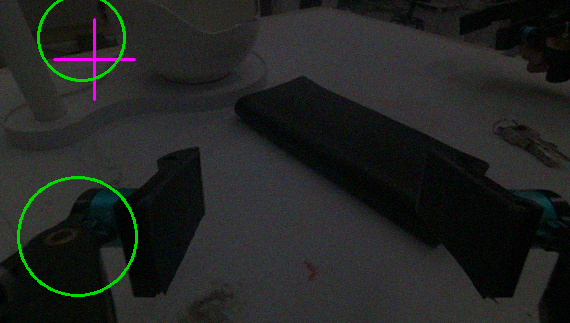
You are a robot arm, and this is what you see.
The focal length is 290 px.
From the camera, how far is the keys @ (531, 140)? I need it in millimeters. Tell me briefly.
That's 273 millimetres.
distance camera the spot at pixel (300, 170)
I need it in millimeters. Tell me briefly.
That's 223 millimetres.
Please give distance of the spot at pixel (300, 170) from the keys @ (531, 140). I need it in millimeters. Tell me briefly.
Roughly 229 millimetres.
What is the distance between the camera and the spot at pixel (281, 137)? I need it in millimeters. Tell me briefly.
233 millimetres.
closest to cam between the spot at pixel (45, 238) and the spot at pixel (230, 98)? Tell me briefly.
Pretty sure it's the spot at pixel (45, 238).
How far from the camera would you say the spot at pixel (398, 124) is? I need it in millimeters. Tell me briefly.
It's 253 millimetres away.
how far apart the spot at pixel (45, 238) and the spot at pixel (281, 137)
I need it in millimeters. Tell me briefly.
It comes to 182 millimetres.
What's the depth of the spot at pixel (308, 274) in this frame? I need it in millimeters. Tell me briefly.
The depth is 154 millimetres.
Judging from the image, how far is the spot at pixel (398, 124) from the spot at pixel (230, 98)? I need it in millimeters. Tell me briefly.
roughly 159 millimetres
